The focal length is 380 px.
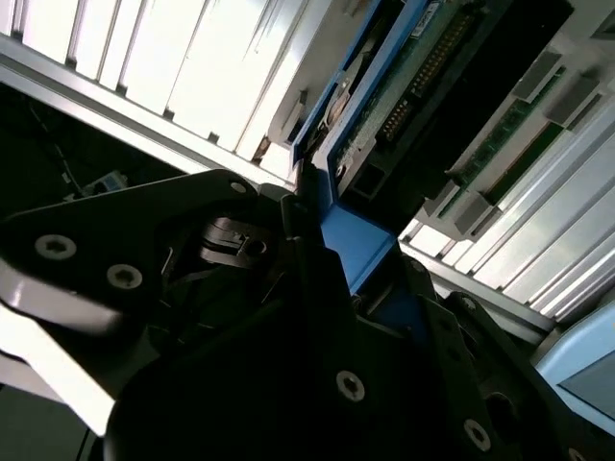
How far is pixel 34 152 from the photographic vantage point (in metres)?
1.20

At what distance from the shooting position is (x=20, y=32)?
28.1cm

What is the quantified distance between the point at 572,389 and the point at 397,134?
1.481 feet

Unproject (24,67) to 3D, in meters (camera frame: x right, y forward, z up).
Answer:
(-0.220, 0.294, 0.126)

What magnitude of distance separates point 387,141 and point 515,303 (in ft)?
1.19

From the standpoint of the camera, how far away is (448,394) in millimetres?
72

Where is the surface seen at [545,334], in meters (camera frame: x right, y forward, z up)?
(0.270, 0.425, -0.120)

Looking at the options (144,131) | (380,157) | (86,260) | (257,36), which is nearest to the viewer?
(86,260)

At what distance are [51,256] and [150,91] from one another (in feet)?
0.90

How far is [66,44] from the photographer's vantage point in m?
0.28

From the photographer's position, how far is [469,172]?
12.03 inches

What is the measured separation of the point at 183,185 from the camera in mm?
100

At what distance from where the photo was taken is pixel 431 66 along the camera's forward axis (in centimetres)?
11.0

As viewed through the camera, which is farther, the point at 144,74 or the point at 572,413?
the point at 144,74

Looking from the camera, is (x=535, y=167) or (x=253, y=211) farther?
(x=535, y=167)

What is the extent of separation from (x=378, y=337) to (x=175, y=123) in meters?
0.28

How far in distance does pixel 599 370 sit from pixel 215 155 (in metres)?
0.45

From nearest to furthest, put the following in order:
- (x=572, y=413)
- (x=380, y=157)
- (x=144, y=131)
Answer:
(x=572, y=413), (x=380, y=157), (x=144, y=131)

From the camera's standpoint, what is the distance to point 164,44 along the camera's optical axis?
28.4cm

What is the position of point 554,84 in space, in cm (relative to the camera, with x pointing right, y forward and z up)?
(18.5, 28.0, 10.7)

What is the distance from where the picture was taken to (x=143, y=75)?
29.5cm

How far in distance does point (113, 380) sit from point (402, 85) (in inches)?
4.25

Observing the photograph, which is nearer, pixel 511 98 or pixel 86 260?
pixel 86 260
